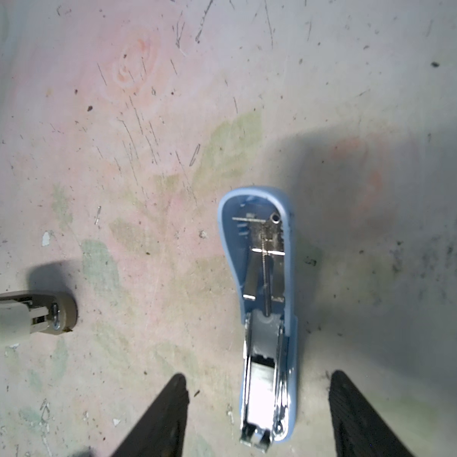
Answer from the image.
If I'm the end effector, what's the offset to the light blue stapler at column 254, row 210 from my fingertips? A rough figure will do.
I'd say 0.00 metres right, 0.05 metres up and 0.03 metres forward.

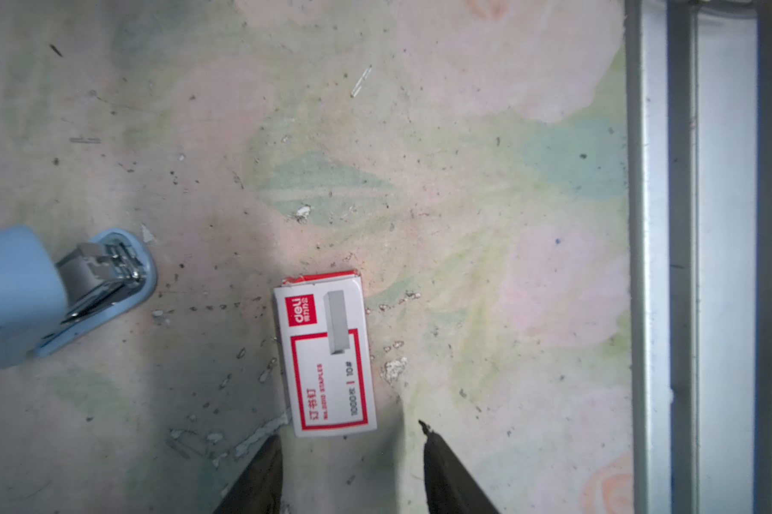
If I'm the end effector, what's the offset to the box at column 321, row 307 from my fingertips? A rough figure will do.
I'd say 0.01 metres left, 0.03 metres up and 0.03 metres forward.

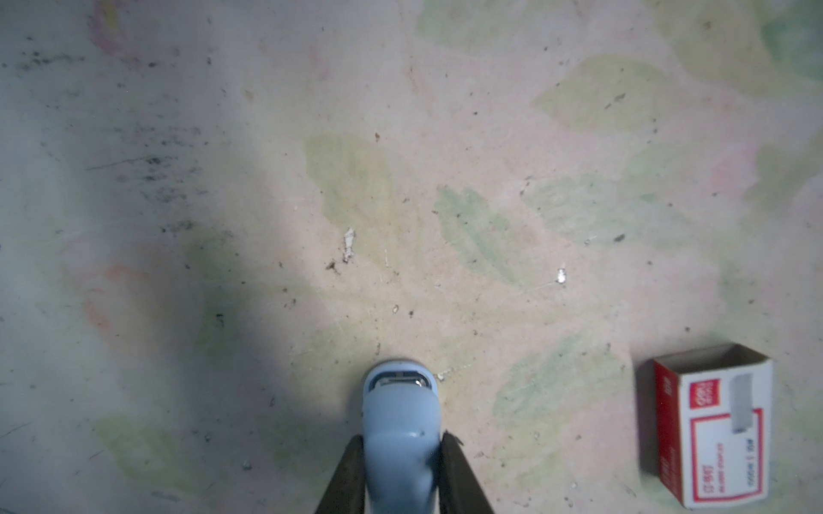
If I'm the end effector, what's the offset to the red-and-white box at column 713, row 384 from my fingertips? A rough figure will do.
I'd say 0.11 metres right, 0.01 metres up and 0.01 metres forward.

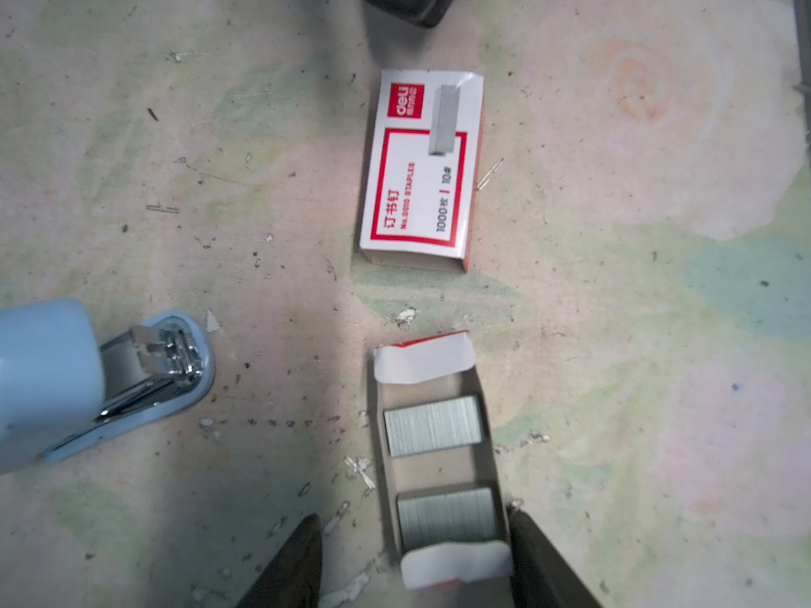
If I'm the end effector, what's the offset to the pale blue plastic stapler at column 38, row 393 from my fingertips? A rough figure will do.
I'd say 0.07 metres left, 0.05 metres up and 0.00 metres back.

